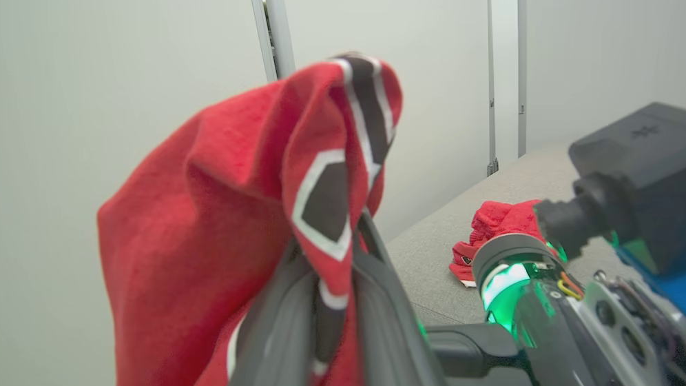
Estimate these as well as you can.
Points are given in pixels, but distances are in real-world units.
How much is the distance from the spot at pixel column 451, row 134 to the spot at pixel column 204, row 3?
roughly 0.96 m

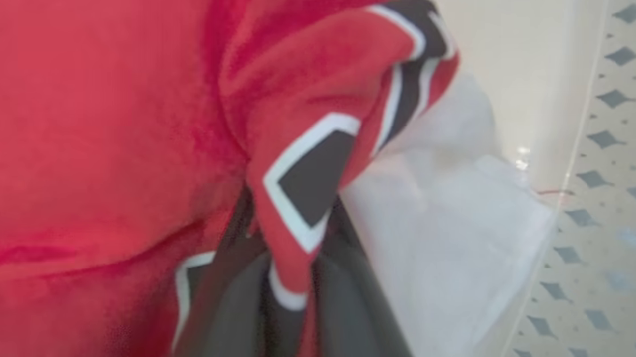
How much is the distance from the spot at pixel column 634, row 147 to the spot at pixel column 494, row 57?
roughly 0.05 m

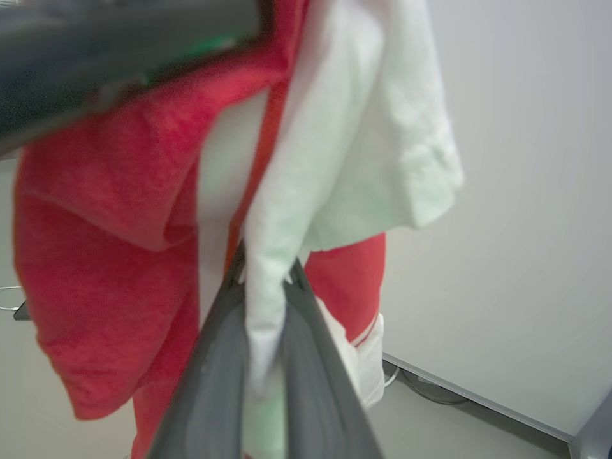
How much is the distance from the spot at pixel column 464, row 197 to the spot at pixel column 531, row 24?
roughly 0.26 m

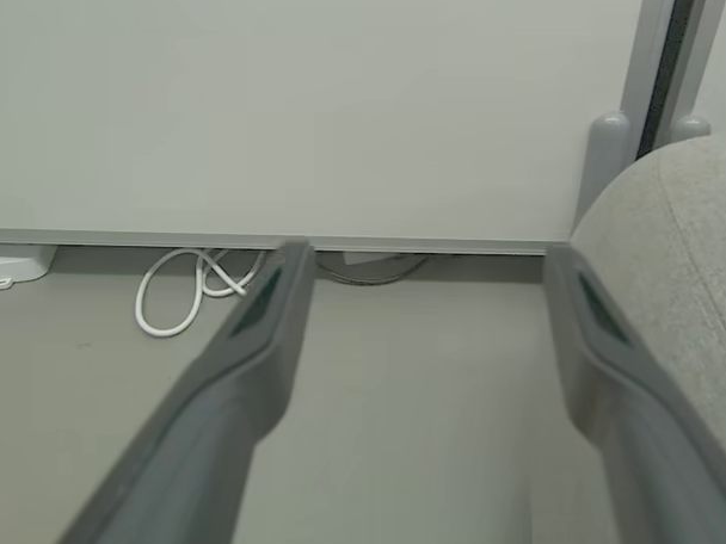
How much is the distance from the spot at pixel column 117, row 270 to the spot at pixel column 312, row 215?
roughly 0.29 m

